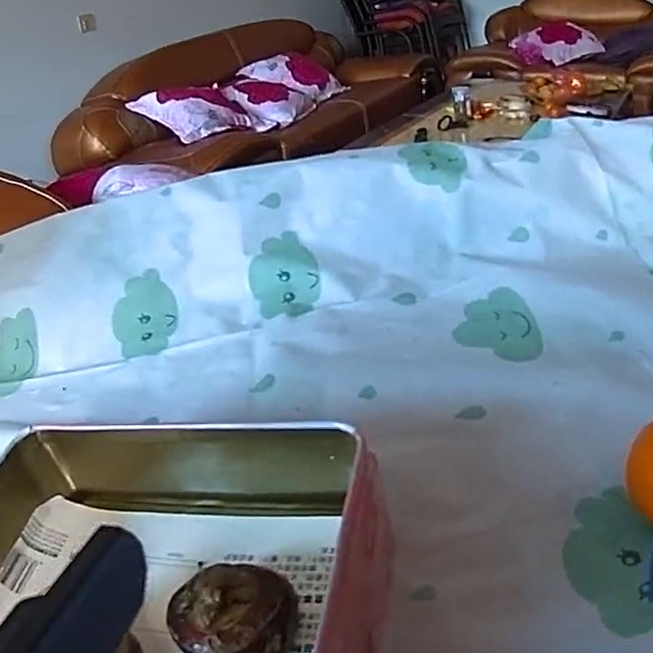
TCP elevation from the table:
6.9 centimetres
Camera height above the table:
17.1 centimetres
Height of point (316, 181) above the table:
5.1 centimetres
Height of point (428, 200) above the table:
3.3 centimetres
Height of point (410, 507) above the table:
0.0 centimetres
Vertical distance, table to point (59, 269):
4.1 centimetres
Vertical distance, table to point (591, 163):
4.2 centimetres
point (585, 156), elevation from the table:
4.6 centimetres
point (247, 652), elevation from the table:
1.6 centimetres
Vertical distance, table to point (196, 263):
2.3 centimetres
